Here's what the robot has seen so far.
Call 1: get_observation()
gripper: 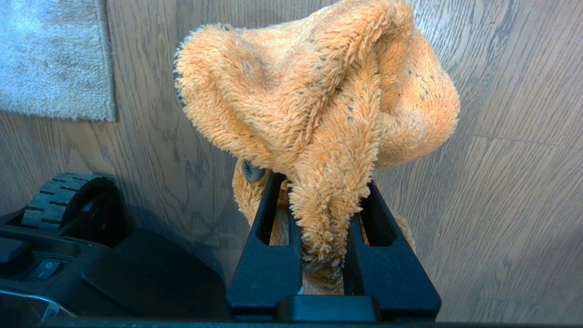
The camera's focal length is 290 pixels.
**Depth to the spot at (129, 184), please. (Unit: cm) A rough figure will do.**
50

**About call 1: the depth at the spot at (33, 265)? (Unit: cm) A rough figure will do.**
33

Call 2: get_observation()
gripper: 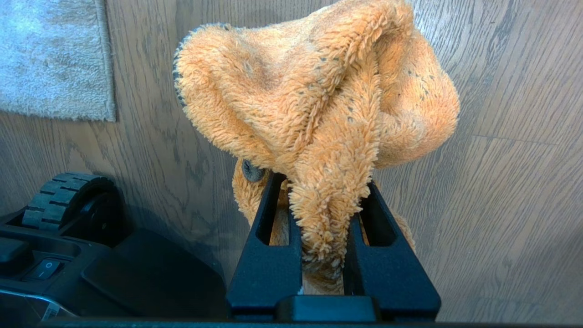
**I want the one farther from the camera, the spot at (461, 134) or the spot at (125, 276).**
spot at (461, 134)

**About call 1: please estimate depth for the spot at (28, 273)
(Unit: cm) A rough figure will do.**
32

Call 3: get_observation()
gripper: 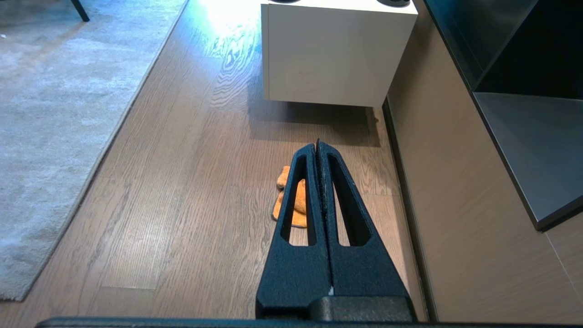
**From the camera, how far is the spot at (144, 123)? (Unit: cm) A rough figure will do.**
98

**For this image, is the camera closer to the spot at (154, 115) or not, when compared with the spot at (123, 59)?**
Yes.

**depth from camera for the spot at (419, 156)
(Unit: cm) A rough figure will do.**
76

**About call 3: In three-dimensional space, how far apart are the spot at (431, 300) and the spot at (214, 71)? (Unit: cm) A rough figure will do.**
106

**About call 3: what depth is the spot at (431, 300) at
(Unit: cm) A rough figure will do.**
65

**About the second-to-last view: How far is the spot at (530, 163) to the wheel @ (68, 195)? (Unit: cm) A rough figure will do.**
68

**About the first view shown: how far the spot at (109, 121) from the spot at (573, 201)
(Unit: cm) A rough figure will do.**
75

